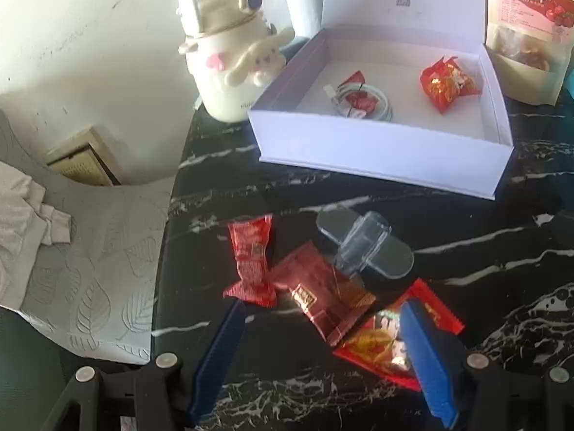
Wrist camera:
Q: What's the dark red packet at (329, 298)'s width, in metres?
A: 0.034 m
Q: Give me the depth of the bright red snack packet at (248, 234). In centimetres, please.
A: The camera is 22.3 cm from the bright red snack packet at (248, 234).
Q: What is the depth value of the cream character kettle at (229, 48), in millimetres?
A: Roughly 238 mm from the viewpoint.
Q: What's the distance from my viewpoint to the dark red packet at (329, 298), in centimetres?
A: The depth is 17.8 cm.
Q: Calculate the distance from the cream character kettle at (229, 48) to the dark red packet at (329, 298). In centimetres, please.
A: 23.5 cm or so.
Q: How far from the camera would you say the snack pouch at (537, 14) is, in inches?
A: Its depth is about 8.4 in.
